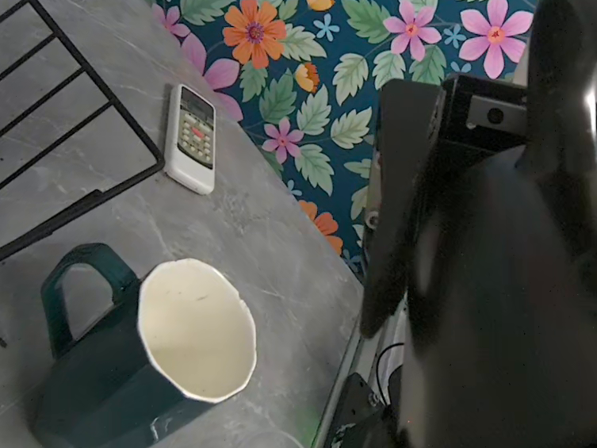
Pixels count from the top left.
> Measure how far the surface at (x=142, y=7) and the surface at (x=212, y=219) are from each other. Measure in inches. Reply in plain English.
The distance is about 11.0 inches.
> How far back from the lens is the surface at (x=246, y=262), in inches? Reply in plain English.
Depth: 23.4 inches.
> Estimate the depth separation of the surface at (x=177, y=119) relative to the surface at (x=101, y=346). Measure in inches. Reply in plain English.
Close to 10.6 inches.
